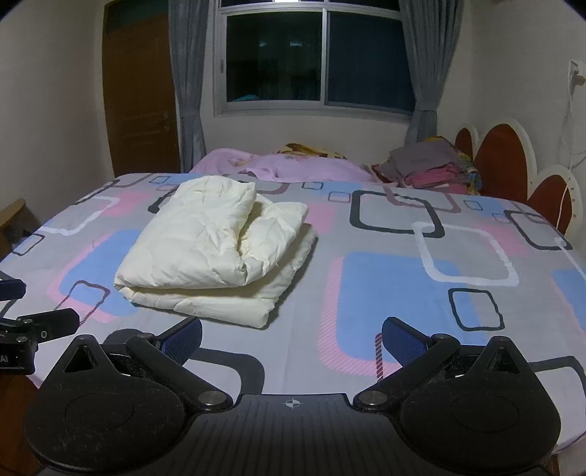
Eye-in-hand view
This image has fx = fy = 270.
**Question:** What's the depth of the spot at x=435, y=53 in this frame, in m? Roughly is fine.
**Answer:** 1.6 meters

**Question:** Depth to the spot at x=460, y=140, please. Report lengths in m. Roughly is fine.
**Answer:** 1.9 meters

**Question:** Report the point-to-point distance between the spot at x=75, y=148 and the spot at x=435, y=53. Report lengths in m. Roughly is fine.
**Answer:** 3.2 meters

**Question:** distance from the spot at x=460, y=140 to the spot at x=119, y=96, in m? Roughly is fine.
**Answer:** 3.1 meters

